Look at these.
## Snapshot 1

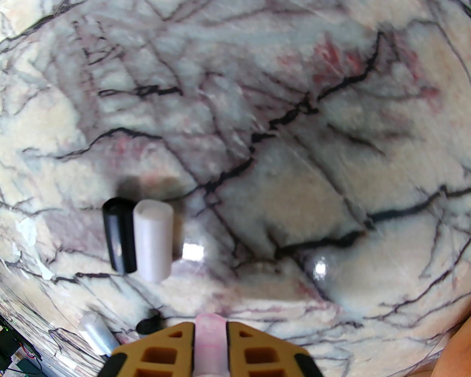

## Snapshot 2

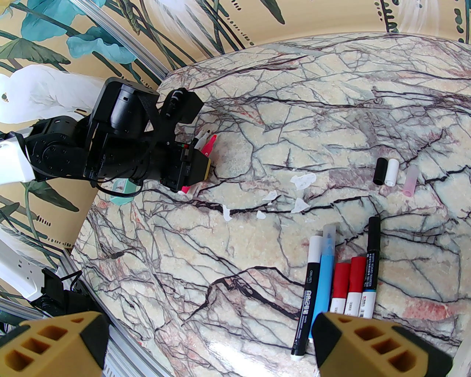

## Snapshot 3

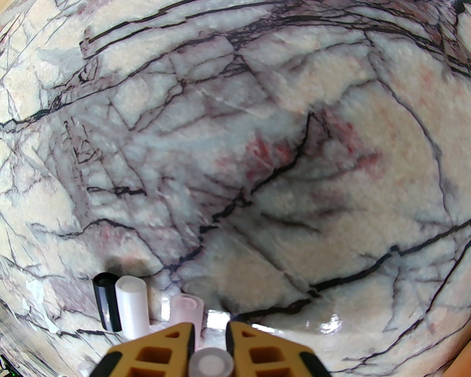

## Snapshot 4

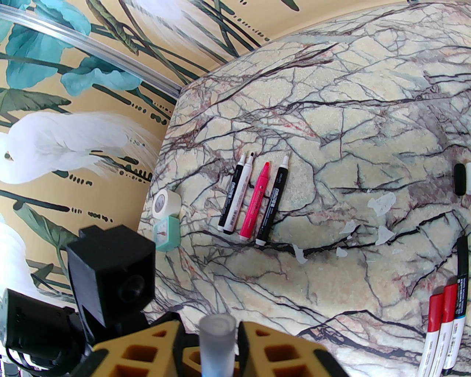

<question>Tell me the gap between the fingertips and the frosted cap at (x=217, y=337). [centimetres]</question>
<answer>My estimate: 1.0 centimeters.</answer>
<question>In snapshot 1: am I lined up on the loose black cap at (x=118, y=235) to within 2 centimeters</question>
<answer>No</answer>
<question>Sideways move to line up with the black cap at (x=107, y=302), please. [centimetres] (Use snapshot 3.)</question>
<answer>5.5 centimeters to the left or so.</answer>
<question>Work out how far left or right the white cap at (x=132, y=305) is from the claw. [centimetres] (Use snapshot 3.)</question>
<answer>Something like 3.9 centimeters to the left.</answer>
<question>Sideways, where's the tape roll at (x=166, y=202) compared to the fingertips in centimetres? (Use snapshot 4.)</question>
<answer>Approximately 9.9 centimeters to the left.</answer>
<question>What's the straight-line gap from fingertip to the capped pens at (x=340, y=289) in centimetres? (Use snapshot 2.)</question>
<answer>About 18.4 centimeters straight-line.</answer>
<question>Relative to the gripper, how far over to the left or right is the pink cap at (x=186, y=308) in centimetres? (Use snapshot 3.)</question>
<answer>1.4 centimeters to the left, approximately.</answer>
